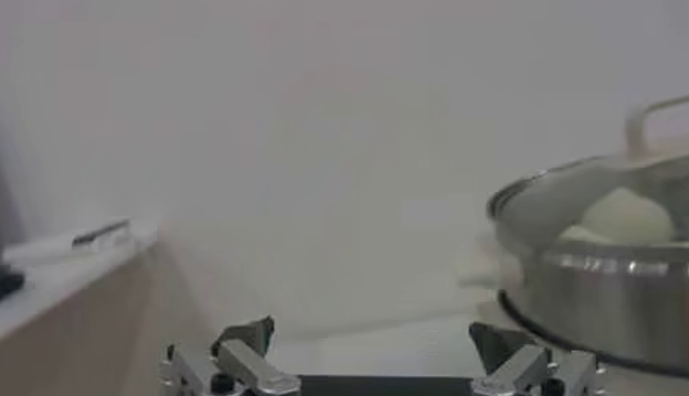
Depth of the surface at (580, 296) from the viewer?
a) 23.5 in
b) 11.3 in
b
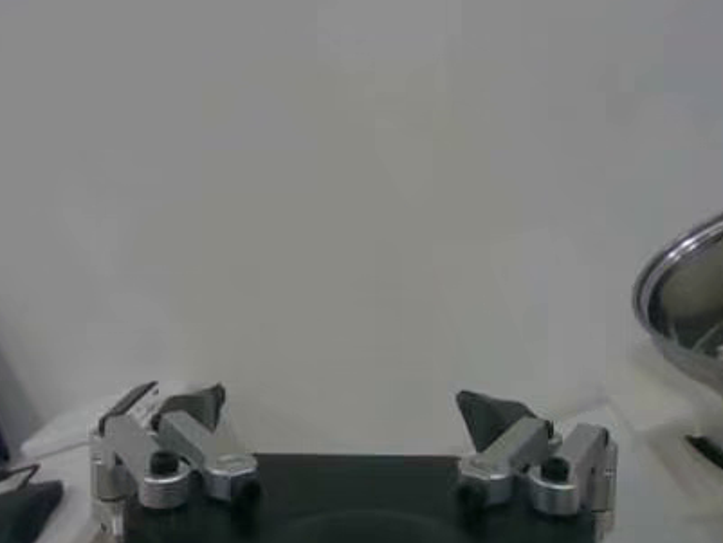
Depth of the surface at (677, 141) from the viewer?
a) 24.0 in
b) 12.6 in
a
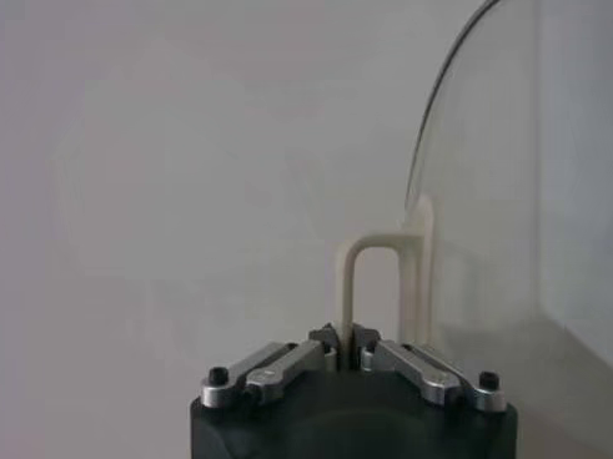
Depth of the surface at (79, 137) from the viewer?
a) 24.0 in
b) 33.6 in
a
